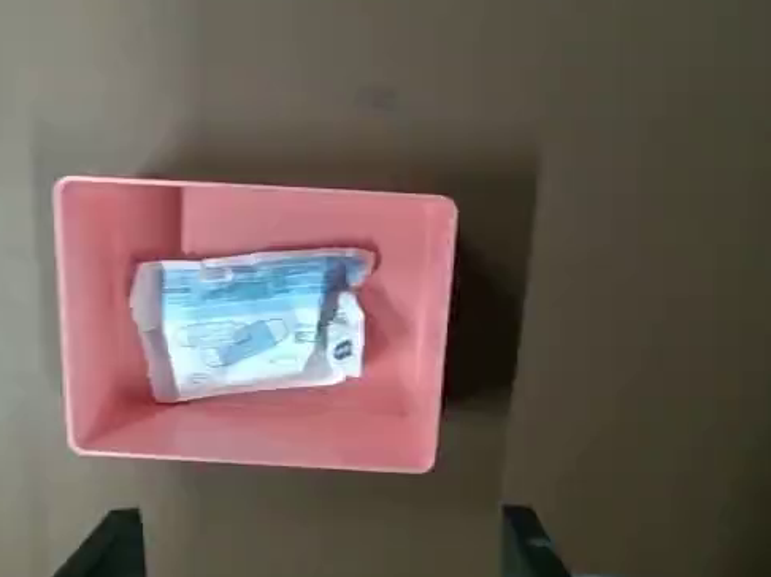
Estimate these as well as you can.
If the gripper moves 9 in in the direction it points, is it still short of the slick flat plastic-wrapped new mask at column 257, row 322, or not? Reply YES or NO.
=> YES
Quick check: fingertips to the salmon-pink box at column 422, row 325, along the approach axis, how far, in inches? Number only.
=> 14.7
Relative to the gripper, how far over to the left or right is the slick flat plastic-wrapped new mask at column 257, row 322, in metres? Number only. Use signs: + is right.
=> -0.077
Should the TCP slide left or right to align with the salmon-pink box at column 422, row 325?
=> right
